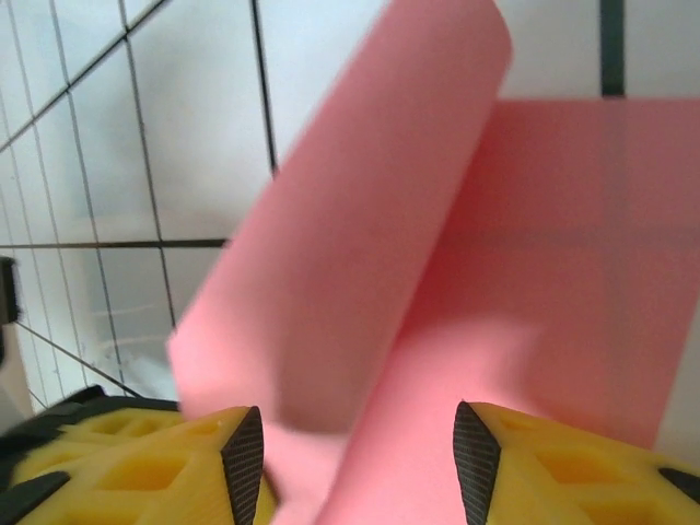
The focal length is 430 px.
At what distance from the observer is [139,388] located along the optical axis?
0.912 feet

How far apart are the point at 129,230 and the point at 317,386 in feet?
0.628

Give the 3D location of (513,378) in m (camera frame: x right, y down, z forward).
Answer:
(0.038, 0.026, 0.099)

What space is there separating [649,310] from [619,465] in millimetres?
30

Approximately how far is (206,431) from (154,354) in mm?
193

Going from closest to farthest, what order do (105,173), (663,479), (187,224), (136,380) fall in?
(663,479) → (187,224) → (105,173) → (136,380)

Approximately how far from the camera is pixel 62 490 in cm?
6.1

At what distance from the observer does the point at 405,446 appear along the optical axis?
126mm

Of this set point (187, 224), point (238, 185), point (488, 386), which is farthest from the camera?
point (187, 224)

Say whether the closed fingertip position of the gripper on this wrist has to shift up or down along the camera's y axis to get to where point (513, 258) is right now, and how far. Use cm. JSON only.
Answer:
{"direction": "up", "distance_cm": 3.6}

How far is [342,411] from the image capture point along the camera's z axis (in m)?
0.099

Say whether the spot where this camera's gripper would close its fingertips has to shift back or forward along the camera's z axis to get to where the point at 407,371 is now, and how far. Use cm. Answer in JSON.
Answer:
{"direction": "forward", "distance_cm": 2.8}

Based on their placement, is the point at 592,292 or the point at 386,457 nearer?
the point at 592,292

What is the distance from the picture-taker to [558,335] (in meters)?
0.091

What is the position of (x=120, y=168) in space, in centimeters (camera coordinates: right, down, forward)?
(-12.5, -5.4, 23.5)

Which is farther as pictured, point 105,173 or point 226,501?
point 105,173

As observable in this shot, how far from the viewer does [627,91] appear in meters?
0.075

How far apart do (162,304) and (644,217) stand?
0.711 feet

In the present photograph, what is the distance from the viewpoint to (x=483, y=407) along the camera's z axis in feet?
0.278

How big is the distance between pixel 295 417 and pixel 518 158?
0.075 m

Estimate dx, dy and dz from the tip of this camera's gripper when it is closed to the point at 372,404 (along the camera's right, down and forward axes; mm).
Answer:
(5, 8, 39)

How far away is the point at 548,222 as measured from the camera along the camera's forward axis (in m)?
0.088

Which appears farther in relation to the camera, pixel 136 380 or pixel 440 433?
pixel 136 380

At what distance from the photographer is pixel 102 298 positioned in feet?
0.978

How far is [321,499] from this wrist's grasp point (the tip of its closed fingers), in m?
0.028

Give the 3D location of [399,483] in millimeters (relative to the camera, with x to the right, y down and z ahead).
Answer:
(15, 66, 131)
